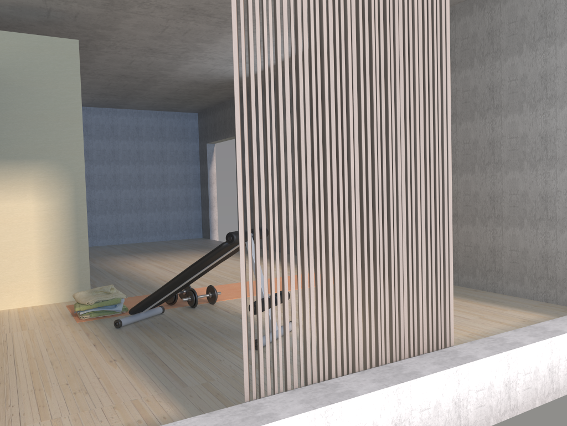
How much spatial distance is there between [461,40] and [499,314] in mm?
2636

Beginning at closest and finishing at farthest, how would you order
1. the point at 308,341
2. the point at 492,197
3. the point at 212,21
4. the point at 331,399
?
the point at 331,399 < the point at 308,341 < the point at 492,197 < the point at 212,21

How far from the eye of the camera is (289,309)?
4.17 m

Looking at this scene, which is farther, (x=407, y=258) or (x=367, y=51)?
(x=407, y=258)

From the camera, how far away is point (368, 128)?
204 centimetres

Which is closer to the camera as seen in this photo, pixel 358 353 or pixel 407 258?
pixel 358 353

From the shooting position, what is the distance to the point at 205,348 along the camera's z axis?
10.5ft

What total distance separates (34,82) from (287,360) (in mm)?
3964

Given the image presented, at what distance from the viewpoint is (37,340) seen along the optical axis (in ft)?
11.4

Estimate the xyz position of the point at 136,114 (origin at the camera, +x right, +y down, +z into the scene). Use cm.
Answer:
(-305, -204, 1020)

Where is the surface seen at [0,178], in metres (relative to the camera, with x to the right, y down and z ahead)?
(-2.55, -0.31, 4.43)

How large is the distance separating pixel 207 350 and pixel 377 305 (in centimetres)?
147

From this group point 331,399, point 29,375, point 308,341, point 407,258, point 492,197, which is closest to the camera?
point 331,399

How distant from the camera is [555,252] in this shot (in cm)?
406

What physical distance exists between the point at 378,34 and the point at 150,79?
6106 millimetres

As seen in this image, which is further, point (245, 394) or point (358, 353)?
point (358, 353)

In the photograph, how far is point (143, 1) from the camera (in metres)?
4.48

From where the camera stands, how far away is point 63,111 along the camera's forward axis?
4.68 meters

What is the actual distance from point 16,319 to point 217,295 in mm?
1671

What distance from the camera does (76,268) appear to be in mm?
4771

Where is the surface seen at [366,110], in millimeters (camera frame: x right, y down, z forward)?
(345, -426, 2047)

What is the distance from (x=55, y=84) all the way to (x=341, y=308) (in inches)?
154

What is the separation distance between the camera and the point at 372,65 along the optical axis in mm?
2037
